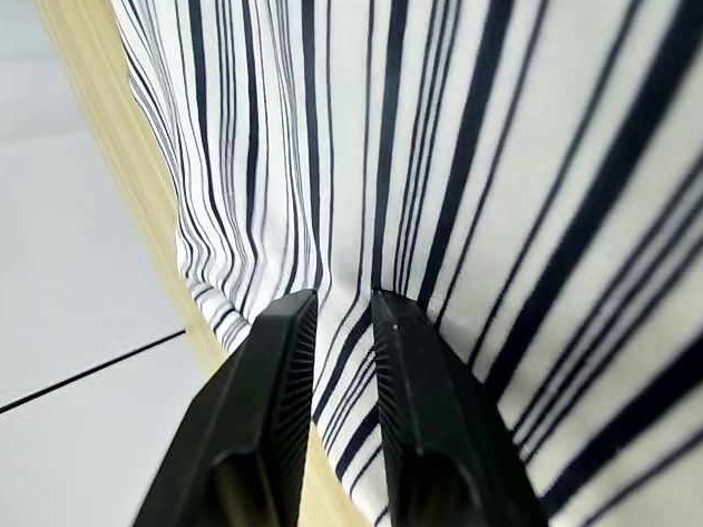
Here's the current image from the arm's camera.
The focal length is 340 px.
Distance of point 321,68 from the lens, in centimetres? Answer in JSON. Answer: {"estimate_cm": 9.0}
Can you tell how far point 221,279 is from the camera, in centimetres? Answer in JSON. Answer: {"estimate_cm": 22.6}
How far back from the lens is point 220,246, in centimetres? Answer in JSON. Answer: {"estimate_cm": 20.8}
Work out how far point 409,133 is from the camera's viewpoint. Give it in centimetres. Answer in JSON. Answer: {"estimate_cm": 7.6}
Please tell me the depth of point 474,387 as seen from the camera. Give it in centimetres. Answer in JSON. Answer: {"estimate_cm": 6.1}
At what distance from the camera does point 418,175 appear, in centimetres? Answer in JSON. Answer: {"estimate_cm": 7.7}
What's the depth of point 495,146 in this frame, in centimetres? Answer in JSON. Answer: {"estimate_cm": 6.3}
